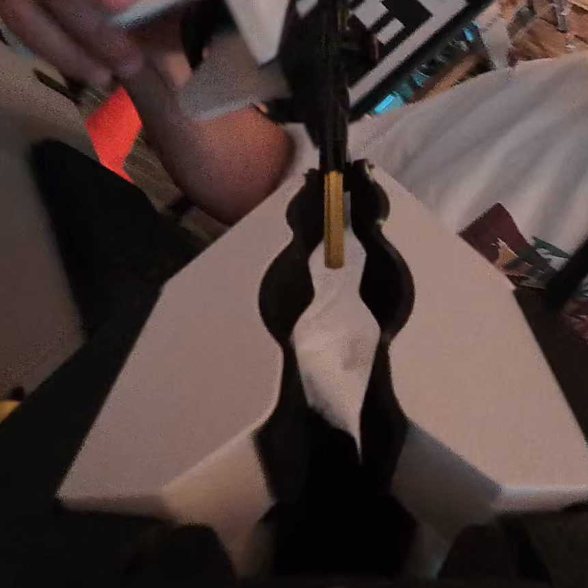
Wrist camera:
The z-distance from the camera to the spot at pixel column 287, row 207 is 4.6in.
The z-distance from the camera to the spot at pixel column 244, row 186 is 16.4in.
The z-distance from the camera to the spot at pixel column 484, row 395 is 3.0in.
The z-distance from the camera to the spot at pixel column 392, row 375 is 3.1in.
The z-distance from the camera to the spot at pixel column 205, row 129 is 14.6in.
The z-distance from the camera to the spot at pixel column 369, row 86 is 28.9in.
